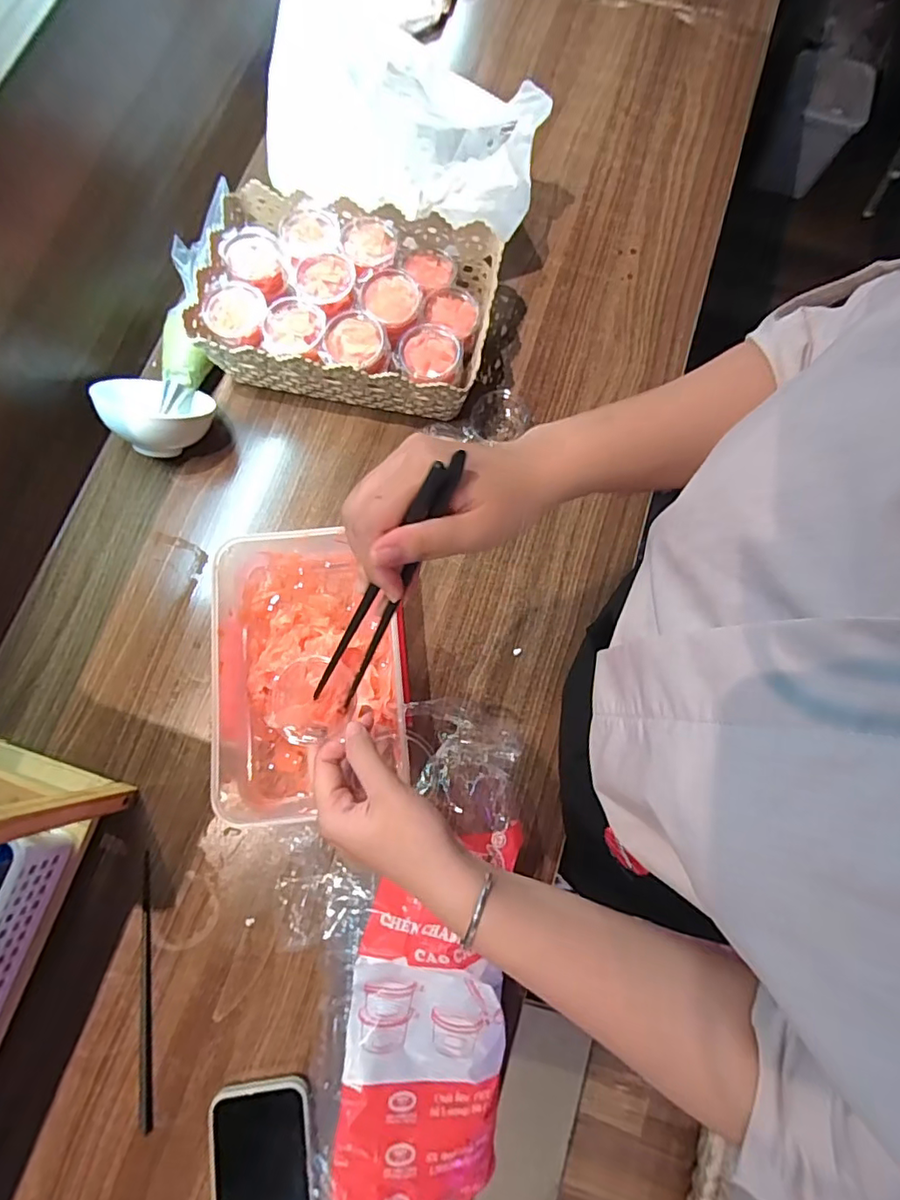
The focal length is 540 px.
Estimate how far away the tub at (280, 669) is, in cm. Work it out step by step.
Edges: (306, 531), (306, 822)
Real span: about 27.3 cm
Span in pixels = 822 - 531 = 291 px
Depth = focal length * real span / span in pixels = 540 * 27.3 / 291 = 50.7 cm
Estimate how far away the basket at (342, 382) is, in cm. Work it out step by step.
Edges: (173, 254), (491, 318)
Real span: about 35.3 cm
Span in pixels = sqrt((491 - 173)^2 + (318 - 254)^2) = 324 px
Depth = focal length * real span / span in pixels = 540 * 35.3 / 324 = 58.8 cm
